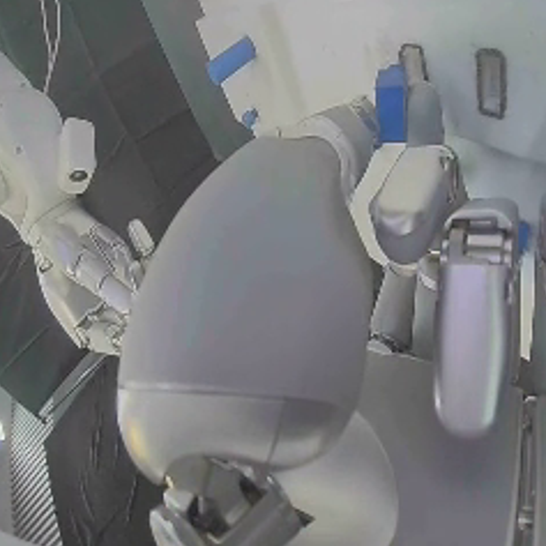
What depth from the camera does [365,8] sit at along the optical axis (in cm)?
11.5

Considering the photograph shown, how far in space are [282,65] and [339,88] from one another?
2.22 inches

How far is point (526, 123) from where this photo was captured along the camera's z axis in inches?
3.19

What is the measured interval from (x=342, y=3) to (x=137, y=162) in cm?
120.5

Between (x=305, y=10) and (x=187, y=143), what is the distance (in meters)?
1.24

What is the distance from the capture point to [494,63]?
7.8cm

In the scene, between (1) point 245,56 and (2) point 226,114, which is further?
(2) point 226,114

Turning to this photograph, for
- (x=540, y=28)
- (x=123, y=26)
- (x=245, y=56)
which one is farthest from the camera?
(x=123, y=26)

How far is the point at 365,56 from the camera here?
0.13 m

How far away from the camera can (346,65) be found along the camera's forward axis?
0.15m

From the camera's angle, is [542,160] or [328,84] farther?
[328,84]

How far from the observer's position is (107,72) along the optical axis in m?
0.93

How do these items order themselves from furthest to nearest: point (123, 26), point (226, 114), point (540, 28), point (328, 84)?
1. point (123, 26)
2. point (226, 114)
3. point (328, 84)
4. point (540, 28)

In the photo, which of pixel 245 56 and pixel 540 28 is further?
pixel 245 56

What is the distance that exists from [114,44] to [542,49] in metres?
1.18

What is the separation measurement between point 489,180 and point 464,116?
3.6 cm

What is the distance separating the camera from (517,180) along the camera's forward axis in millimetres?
108

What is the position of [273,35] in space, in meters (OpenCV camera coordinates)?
(-0.006, -0.129, 0.191)

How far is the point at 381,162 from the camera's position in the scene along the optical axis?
19.1 cm

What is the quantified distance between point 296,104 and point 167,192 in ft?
3.97

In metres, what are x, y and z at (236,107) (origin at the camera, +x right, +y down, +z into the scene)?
(-0.045, -0.142, 0.324)

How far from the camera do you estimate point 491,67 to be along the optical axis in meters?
0.08

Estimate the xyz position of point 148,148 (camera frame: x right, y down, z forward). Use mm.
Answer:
(-504, -362, 1172)
